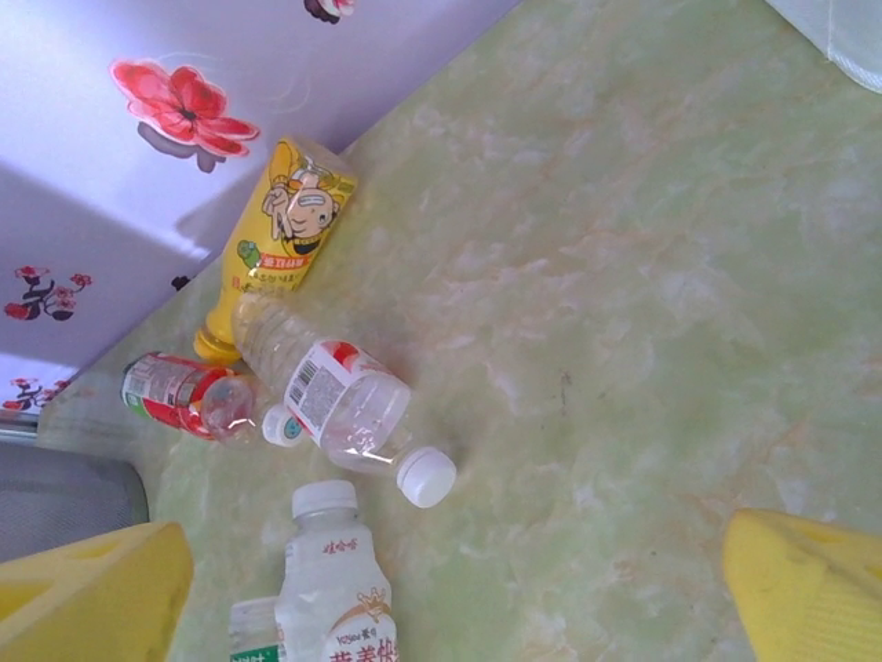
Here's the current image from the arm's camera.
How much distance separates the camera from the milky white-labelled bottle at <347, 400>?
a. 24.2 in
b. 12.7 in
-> b. 12.7 in
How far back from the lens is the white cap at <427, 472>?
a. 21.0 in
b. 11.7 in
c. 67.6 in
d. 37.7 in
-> b. 11.7 in
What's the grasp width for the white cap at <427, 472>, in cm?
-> 3.1 cm.
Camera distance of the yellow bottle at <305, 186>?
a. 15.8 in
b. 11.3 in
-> a. 15.8 in
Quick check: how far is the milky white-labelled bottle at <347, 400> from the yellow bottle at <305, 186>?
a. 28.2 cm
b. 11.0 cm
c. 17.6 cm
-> c. 17.6 cm
